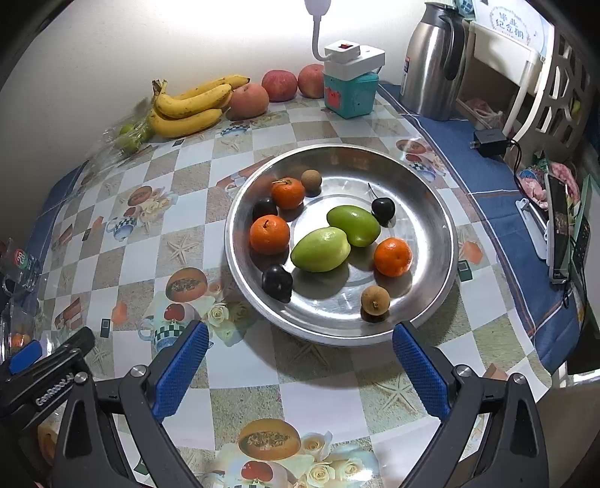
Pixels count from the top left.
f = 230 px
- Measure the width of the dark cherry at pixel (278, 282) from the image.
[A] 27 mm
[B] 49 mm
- [A] 27 mm
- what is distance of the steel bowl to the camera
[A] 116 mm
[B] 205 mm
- [B] 205 mm
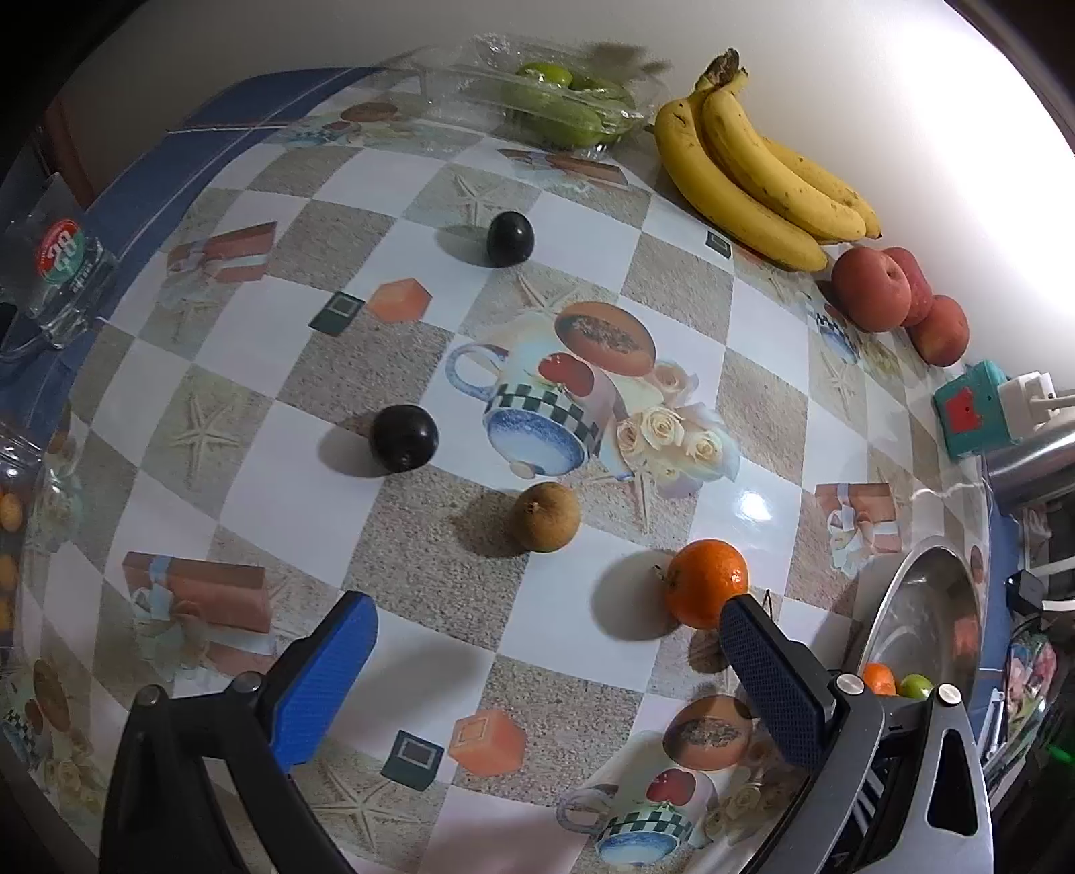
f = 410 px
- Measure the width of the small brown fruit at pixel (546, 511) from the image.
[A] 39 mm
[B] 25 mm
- [B] 25 mm
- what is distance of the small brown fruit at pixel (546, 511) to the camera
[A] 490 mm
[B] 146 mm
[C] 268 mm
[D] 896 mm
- [B] 146 mm
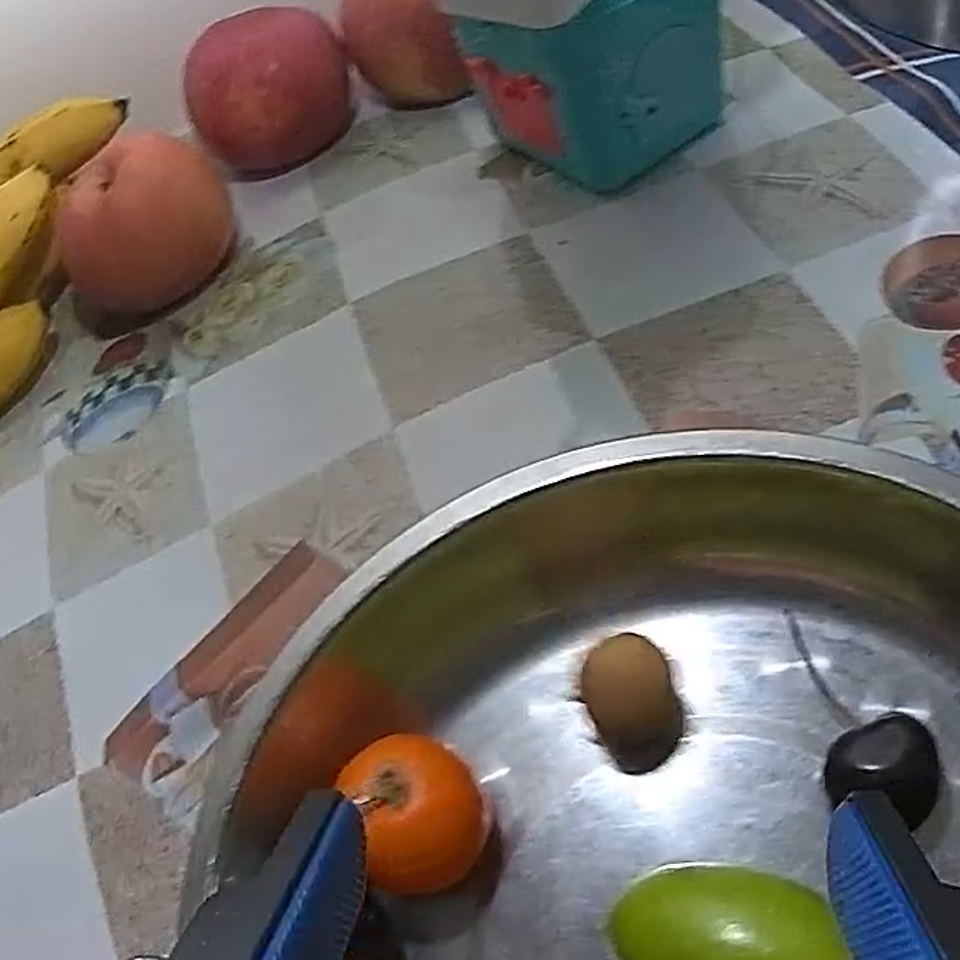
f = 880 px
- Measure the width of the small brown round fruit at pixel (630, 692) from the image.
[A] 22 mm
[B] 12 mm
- [A] 22 mm
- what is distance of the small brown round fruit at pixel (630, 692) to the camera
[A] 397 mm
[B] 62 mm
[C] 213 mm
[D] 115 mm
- [C] 213 mm
